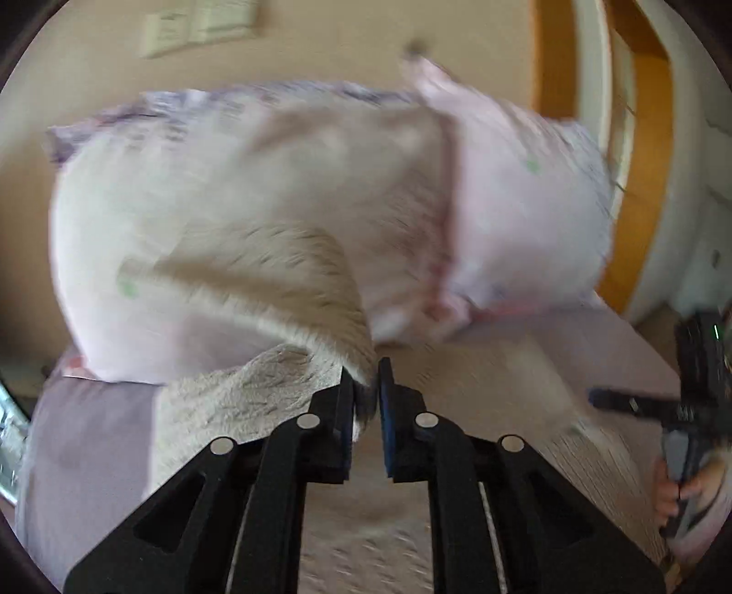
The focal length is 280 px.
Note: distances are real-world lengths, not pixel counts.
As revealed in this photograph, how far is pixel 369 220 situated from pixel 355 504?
0.290 meters

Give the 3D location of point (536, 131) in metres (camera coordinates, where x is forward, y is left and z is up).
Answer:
(0.317, -0.265, 0.260)

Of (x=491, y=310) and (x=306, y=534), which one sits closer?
(x=306, y=534)

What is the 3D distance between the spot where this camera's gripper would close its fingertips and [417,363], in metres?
0.215

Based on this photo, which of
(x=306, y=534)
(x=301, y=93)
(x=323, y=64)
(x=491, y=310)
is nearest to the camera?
(x=306, y=534)

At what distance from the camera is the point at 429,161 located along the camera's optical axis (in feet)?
1.106

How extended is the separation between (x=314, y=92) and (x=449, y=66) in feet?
0.960

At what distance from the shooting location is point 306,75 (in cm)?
30.8

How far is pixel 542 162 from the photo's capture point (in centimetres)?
33.6

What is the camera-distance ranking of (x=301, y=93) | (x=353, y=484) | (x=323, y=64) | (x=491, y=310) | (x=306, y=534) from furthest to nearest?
1. (x=491, y=310)
2. (x=323, y=64)
3. (x=301, y=93)
4. (x=353, y=484)
5. (x=306, y=534)

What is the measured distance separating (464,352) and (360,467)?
20.5 cm

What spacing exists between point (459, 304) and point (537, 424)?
20.8 cm

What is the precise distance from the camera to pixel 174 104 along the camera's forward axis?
21.7cm

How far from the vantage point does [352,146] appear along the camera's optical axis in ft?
0.919

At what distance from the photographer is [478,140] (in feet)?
1.103

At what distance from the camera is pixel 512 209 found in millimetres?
369

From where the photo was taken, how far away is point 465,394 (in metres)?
0.294

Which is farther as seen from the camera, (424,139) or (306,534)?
(424,139)

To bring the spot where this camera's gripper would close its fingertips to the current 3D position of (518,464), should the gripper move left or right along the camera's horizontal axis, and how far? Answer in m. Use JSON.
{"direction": "right", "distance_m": 0.036}

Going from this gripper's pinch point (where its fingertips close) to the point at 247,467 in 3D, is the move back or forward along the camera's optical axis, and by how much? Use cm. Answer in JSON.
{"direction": "back", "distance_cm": 7.5}

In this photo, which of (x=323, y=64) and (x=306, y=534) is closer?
(x=306, y=534)

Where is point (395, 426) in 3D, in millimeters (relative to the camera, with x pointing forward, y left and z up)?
(71, -8, -35)

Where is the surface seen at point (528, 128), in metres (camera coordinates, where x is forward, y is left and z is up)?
(0.316, -0.249, 0.261)

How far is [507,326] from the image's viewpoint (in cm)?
39.8

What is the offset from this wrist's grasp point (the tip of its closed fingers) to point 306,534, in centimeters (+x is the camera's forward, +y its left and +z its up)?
(3.1, 4.6, -15.2)

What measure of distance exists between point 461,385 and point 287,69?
494 millimetres

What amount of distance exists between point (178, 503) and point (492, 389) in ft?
1.085
